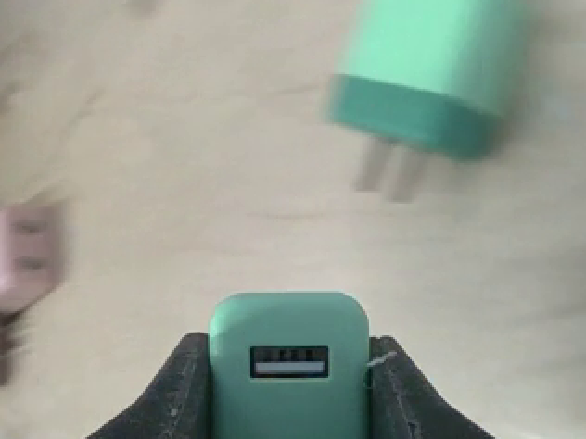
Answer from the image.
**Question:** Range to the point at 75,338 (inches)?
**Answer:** 14.1

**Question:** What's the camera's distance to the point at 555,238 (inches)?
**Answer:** 8.1

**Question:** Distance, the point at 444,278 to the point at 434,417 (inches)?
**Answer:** 5.1

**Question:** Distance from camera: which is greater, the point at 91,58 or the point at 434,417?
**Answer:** point at 91,58

